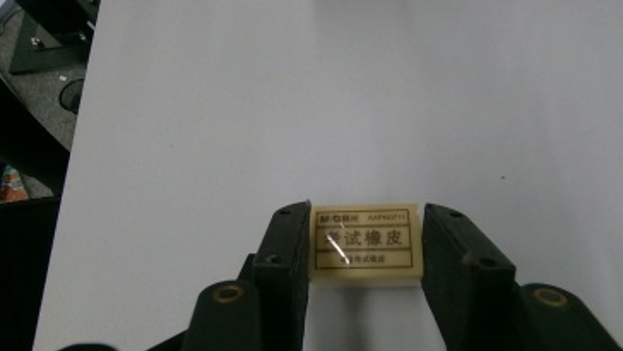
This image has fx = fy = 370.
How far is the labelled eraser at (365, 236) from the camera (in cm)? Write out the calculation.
Real size ~ 2.0 cm
Endpoints: (365, 206), (365, 285)
Size in pixels = 285 - 206 = 79 px
Distance = focal length * real size / size in pixels = 370 * 2.0 / 79 = 9.4 cm
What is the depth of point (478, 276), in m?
0.066
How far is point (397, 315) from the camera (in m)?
0.115
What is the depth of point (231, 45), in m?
0.158
